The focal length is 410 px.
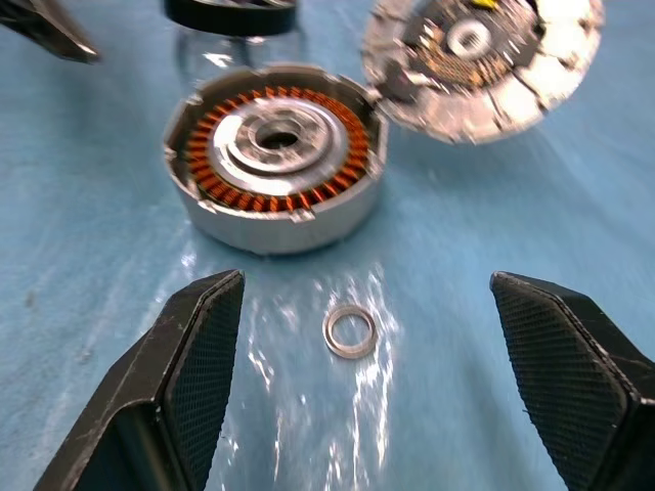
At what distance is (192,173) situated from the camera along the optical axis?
0.545ft

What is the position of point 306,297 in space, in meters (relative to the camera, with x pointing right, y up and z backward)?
(-0.006, -0.020, -0.164)

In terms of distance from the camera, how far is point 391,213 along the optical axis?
18.7cm

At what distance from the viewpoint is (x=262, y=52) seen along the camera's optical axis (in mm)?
256

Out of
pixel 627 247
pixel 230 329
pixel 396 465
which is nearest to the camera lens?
pixel 230 329

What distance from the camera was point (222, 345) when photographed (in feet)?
0.28

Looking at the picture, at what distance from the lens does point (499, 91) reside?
16.3cm

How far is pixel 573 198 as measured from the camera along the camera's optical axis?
0.628ft

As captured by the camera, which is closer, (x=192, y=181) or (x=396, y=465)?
(x=396, y=465)

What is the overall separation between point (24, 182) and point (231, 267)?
0.390ft

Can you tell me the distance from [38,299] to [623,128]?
0.986 feet

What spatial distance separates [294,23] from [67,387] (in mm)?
228

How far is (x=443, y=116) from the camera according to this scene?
16.9 centimetres

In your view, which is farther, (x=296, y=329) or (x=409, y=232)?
(x=409, y=232)

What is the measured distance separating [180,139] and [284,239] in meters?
0.07

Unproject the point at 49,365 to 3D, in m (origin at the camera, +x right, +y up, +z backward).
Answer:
(-0.102, -0.044, -0.150)

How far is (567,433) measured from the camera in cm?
7.1

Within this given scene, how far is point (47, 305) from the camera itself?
16.3 centimetres

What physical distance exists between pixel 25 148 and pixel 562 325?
252 mm

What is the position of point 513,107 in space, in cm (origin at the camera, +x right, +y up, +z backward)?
(7.6, 5.6, -15.9)

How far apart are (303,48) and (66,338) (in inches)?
8.32

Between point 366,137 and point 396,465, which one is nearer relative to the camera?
point 396,465

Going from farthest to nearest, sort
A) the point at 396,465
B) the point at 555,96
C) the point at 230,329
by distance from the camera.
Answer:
1. the point at 555,96
2. the point at 396,465
3. the point at 230,329
